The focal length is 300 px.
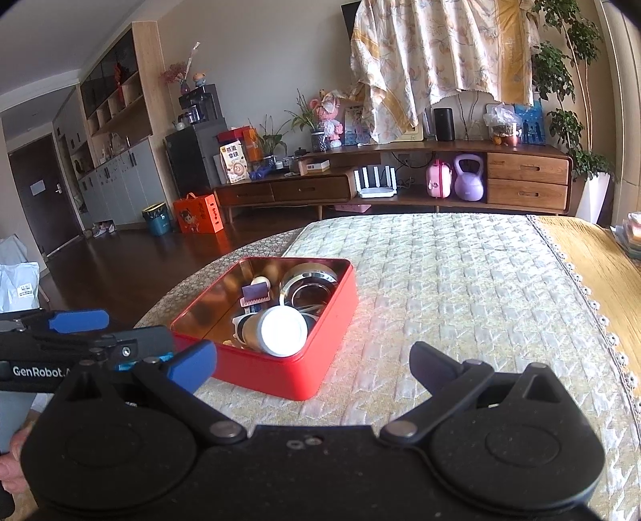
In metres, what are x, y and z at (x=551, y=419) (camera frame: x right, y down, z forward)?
(0.056, 0.034, 0.047)

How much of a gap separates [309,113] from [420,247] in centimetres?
175.0

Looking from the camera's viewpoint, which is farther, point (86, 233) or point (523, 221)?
point (86, 233)

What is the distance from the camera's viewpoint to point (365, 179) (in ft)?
6.146

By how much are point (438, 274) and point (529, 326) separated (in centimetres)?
16.6

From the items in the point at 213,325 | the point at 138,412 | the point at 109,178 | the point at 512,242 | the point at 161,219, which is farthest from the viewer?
the point at 109,178

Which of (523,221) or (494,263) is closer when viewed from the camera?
(494,263)

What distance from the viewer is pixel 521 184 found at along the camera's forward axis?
1283 mm

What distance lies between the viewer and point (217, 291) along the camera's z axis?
0.411 meters

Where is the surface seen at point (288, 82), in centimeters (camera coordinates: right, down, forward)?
(-19.4, -140.4, 187.2)

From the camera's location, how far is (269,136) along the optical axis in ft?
7.131

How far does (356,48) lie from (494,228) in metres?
1.558

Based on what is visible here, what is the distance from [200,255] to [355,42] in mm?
1766

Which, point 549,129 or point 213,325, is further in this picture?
point 549,129

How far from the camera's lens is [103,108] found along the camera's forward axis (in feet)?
8.400

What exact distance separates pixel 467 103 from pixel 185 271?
83.77 inches

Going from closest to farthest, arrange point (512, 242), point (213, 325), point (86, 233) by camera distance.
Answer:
point (213, 325) → point (512, 242) → point (86, 233)

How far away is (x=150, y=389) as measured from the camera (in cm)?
6.7

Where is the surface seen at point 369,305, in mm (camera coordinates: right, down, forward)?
(74, 43, 398)

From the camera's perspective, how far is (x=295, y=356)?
0.843 ft

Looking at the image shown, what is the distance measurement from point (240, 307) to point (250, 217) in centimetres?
214.3

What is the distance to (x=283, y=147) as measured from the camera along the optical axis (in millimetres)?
2193

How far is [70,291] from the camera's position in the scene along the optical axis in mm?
2073
